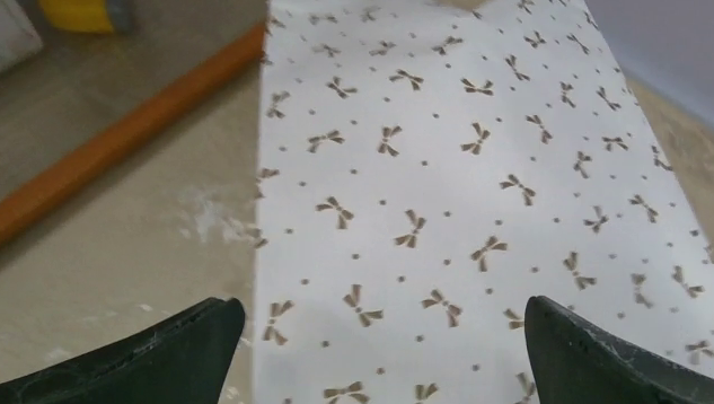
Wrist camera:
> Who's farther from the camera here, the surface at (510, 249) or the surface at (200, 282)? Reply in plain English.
The surface at (200, 282) is further away.
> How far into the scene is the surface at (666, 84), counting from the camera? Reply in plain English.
Looks like 44.9 centimeters.
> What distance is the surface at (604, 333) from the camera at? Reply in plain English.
Somewhere near 10.2 centimeters.
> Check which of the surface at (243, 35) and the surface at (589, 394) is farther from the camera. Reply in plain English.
the surface at (243, 35)
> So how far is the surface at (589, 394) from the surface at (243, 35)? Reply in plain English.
About 35.4 centimeters apart.
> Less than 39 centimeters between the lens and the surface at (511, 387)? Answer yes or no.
Yes.
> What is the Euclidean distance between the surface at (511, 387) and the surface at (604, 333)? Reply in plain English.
10.9 centimeters or so.
